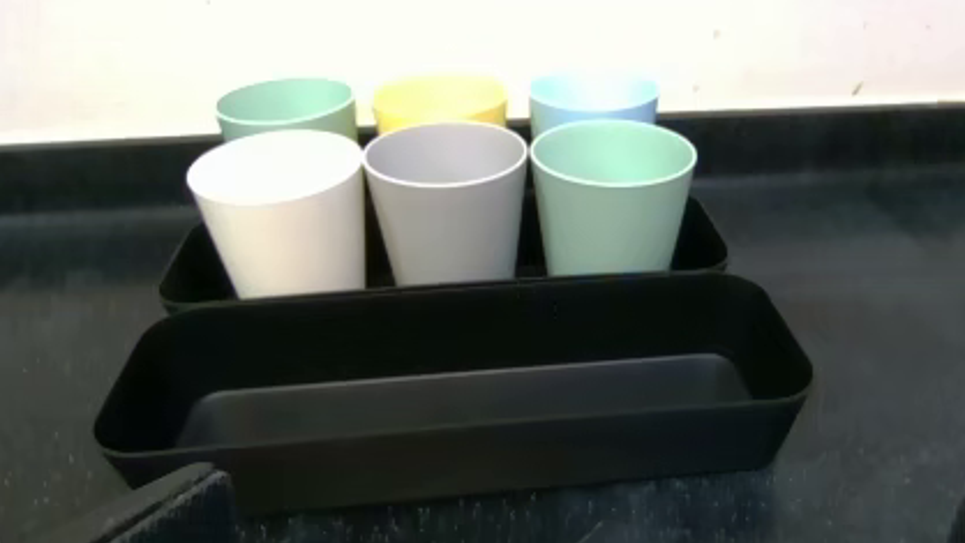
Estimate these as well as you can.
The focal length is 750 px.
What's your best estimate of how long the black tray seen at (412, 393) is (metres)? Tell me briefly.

In real life, the black tray seen at (412, 393) is about 0.258 m long.

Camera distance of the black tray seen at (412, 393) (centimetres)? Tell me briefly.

Looking through the camera, the black tray seen at (412, 393) is about 32.8 cm away.

